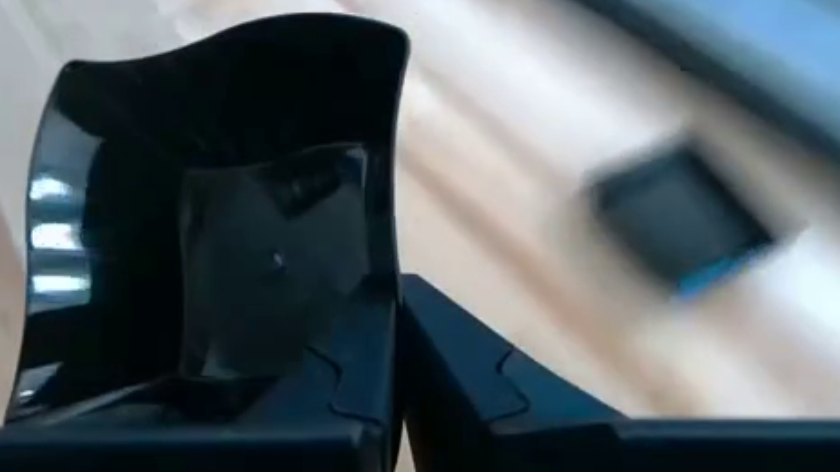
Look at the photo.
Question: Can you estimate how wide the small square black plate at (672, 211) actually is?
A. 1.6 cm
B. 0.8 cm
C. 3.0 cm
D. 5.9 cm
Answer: D. 5.9 cm

